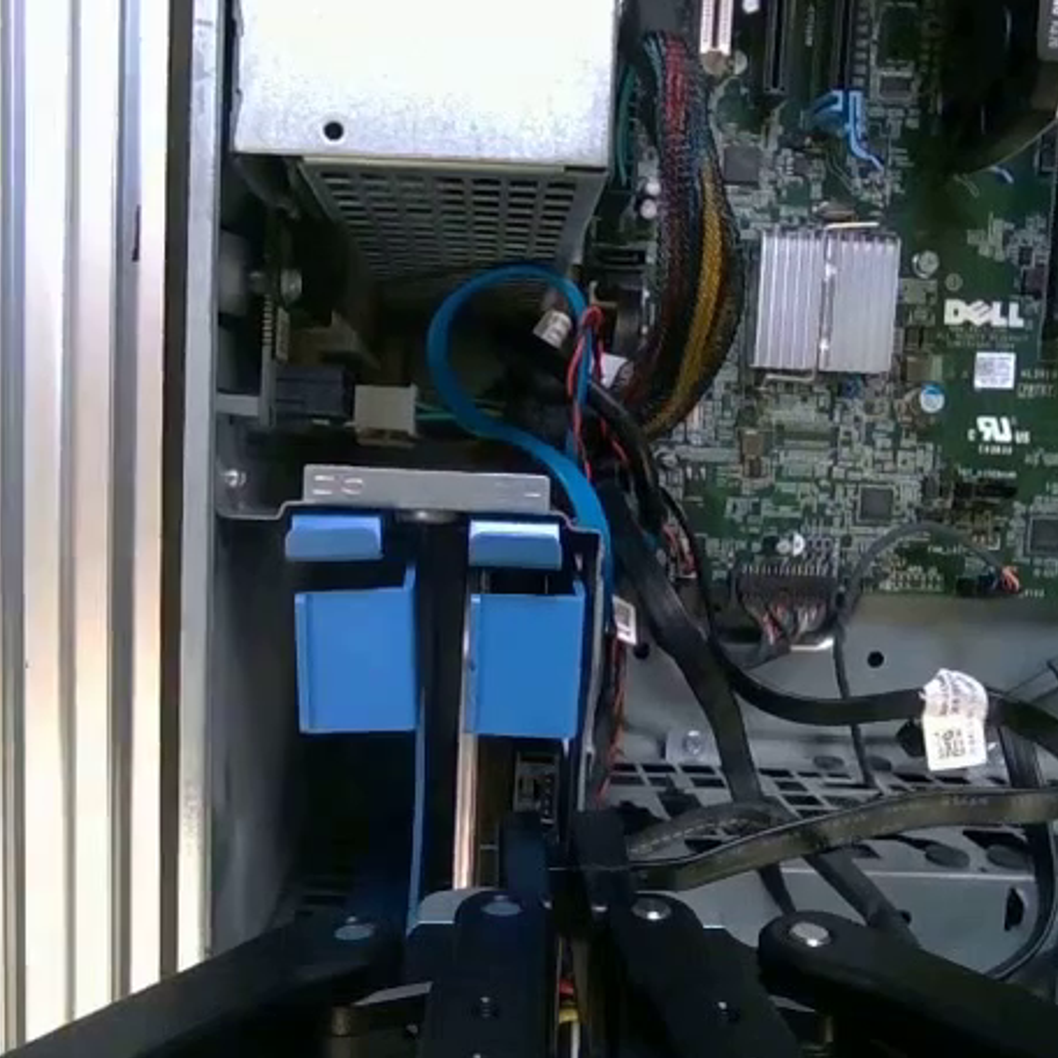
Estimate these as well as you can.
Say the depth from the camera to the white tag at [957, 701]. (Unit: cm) Around 19.0 centimeters.
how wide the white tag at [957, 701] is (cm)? Around 1.3 centimeters.
